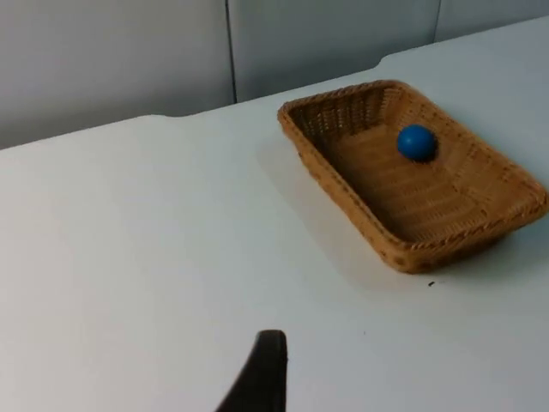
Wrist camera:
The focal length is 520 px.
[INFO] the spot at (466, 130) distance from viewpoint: 61.7 centimetres
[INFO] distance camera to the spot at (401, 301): 51.0 centimetres
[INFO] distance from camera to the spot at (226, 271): 54.0 centimetres
